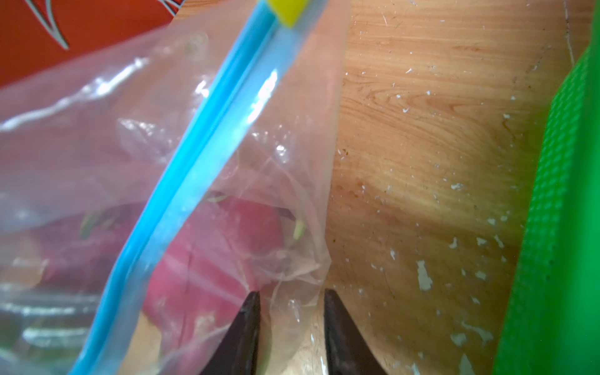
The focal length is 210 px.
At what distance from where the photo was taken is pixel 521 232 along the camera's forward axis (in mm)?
154

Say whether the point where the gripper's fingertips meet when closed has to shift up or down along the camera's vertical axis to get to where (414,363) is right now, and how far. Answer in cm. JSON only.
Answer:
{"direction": "down", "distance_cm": 6.7}

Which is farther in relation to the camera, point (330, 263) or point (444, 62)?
point (444, 62)

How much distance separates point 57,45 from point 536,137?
1.987 ft

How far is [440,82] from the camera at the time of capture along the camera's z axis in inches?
8.34

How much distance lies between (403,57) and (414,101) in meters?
0.059

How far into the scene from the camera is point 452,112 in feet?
0.649

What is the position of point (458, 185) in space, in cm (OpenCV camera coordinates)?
(13.9, 0.2, 17.6)

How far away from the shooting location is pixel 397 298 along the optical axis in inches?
6.35

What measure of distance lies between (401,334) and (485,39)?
27.4 cm

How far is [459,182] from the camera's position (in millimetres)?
176

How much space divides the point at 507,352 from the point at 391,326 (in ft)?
0.221

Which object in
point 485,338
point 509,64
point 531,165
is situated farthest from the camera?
point 509,64

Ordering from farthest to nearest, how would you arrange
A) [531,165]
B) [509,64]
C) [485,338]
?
[509,64]
[531,165]
[485,338]

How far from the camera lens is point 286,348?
0.170 metres

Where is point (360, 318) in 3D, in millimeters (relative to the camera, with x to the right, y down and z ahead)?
(52, 99, 164)

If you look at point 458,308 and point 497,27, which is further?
point 497,27

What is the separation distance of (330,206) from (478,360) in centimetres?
13.8

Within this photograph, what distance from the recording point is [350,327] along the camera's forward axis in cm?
7.1

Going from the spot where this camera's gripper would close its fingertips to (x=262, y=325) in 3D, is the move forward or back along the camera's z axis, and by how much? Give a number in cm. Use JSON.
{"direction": "forward", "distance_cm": 8.4}

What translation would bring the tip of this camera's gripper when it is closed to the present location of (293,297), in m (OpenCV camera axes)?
(-0.001, 0.041, 0.085)

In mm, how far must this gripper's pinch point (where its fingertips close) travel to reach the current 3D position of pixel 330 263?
94

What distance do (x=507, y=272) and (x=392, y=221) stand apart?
8.0cm

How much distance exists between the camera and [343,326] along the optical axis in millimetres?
72

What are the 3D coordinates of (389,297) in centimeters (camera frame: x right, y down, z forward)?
(7.5, 8.3, 16.3)

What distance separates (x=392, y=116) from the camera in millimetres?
213

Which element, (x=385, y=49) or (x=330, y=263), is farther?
(x=385, y=49)
